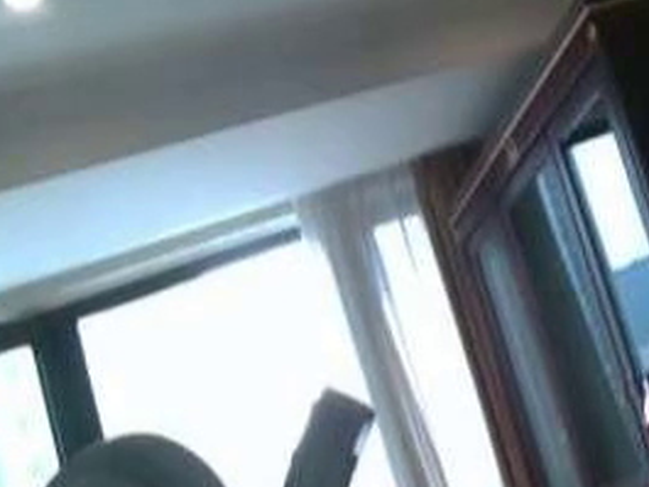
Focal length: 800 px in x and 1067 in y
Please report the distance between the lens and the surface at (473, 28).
About 342.8 centimeters
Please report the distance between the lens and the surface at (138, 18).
About 289.0 centimeters
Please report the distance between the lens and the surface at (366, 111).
About 342.0 centimeters
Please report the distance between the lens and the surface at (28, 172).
About 299.2 centimeters
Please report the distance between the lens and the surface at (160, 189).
About 340.3 centimeters
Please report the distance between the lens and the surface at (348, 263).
About 414.9 centimeters
